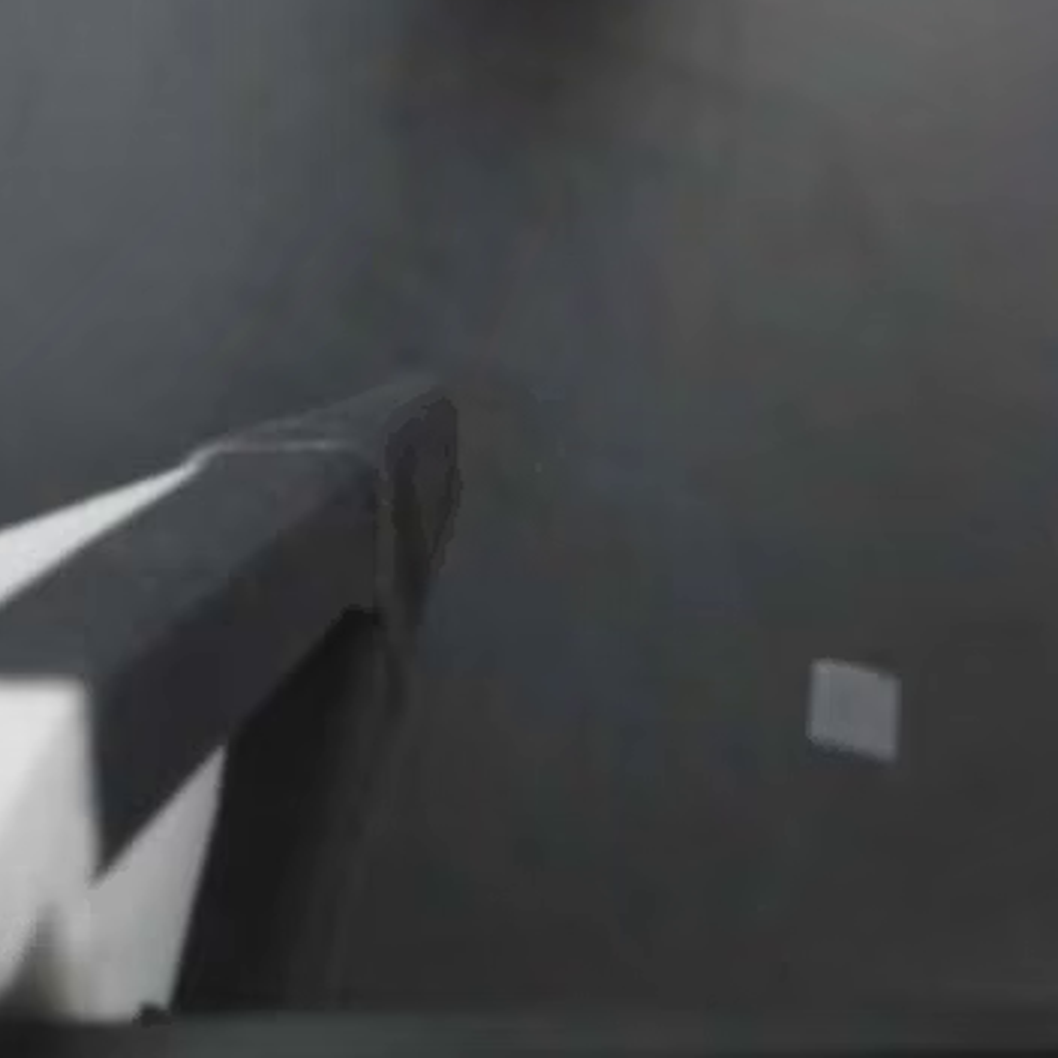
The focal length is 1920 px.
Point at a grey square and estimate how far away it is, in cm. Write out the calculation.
Position in the image: (855, 704)
Endpoints: (807, 707), (899, 714)
Apparent size = √((899 − 807)² + (714 − 707)²) = 92 px
Physical size ≈ 2.0 cm
Distance = focal length × physical size / apparent size = 1920 × 2.0 / 92 = 41.7 cm
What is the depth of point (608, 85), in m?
0.47
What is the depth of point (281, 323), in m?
0.40
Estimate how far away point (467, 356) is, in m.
0.41
